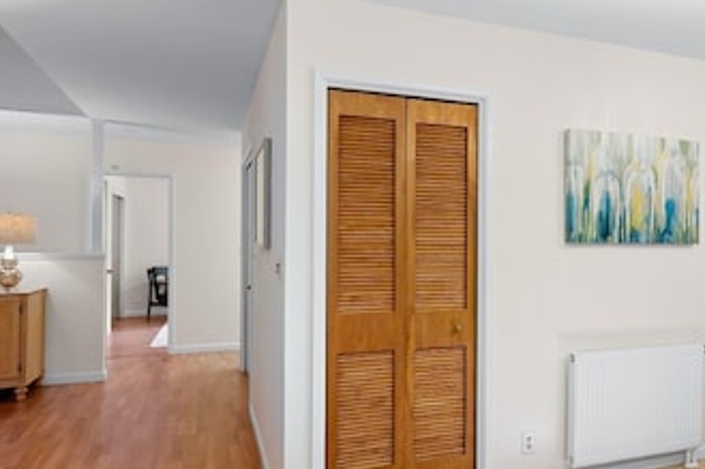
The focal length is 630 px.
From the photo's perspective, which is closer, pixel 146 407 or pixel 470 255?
pixel 470 255

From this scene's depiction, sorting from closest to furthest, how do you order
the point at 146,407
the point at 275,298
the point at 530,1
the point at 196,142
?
the point at 530,1 < the point at 275,298 < the point at 146,407 < the point at 196,142

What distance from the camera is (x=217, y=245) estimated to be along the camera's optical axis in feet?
24.2

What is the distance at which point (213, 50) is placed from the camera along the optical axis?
3.90 metres

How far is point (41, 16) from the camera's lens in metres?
3.46

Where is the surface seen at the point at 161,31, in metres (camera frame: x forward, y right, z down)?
(3.58, -0.98, -1.09)

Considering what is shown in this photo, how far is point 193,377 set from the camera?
6.07 metres

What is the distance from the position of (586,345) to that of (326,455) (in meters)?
1.46

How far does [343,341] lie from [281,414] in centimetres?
41

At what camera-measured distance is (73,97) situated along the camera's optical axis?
5436 mm

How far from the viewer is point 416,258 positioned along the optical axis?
3016 mm

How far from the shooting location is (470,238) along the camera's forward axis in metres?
3.09

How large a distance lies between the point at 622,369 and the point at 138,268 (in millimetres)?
8683

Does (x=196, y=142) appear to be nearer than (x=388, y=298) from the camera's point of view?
No

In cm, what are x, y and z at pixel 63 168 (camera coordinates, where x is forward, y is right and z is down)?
(708, -288, -69)

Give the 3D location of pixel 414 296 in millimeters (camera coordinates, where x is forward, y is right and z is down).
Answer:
(3016, 315, 298)

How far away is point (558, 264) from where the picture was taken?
3188 millimetres

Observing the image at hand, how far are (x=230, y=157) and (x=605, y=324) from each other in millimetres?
5237

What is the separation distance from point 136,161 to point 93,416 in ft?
10.8

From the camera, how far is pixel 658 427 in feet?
10.6

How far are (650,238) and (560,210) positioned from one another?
61 centimetres

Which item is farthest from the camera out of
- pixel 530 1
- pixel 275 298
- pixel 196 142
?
pixel 196 142

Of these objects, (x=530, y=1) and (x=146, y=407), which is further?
(x=146, y=407)
